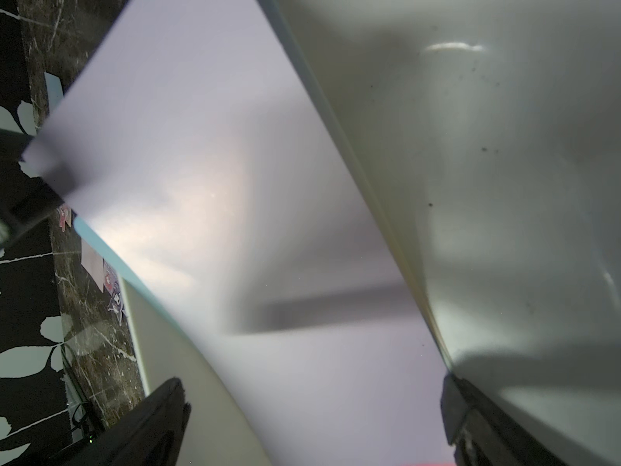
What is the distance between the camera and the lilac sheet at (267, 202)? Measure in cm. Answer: 8.8 cm
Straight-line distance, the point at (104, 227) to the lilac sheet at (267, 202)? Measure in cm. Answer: 7.5 cm
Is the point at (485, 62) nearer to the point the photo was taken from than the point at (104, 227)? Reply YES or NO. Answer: YES
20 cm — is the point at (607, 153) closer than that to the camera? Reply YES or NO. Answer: YES
